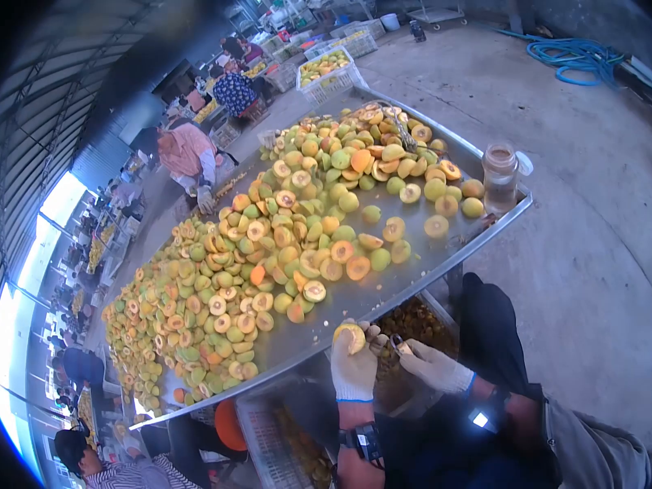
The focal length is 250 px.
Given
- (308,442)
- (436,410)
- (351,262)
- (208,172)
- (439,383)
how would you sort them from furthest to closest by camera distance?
(208,172), (308,442), (351,262), (436,410), (439,383)

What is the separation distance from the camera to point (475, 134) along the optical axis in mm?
1204

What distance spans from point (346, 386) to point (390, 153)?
0.654 m

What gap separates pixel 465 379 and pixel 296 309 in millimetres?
464

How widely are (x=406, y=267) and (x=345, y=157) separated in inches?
16.04

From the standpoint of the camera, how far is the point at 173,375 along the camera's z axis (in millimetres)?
882

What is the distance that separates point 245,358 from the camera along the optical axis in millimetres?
687

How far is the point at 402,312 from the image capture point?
2.908 feet

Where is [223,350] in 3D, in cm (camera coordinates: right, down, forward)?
(-33.5, 33.5, 70.8)

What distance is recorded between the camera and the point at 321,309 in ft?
2.295

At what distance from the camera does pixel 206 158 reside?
1392 mm

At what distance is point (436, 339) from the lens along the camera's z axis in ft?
2.387

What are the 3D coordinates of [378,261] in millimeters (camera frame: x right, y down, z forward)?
(136, 45, 639)

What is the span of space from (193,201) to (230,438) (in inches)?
58.64

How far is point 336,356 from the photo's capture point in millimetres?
423

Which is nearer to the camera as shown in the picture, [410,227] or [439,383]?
[439,383]

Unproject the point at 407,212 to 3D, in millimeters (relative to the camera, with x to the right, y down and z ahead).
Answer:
(237, -96, 705)

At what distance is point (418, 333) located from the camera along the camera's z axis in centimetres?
79.8

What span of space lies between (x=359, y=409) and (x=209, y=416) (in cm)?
103.6

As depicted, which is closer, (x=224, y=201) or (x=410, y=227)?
(x=410, y=227)

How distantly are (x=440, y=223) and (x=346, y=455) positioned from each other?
55.9 centimetres

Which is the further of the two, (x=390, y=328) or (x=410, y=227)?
(x=390, y=328)

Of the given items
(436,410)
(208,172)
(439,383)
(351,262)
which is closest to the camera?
(439,383)
